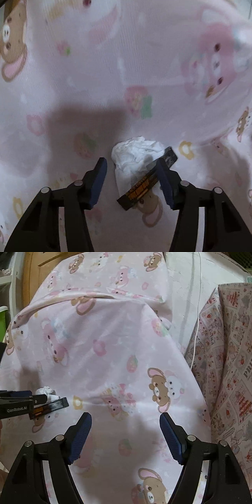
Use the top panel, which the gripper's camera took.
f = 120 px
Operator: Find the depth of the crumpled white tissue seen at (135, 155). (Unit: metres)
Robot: I'd estimate 0.127 metres.
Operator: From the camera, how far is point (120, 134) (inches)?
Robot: Its depth is about 5.1 inches.
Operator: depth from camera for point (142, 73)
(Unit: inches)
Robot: Point (142, 73) sits about 3.3 inches away.
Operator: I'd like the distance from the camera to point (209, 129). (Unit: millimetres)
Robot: Approximately 136 millimetres.
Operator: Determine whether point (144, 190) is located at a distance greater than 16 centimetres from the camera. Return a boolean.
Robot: False
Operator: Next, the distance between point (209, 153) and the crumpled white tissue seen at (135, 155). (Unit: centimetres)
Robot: My estimate is 13.7 centimetres.
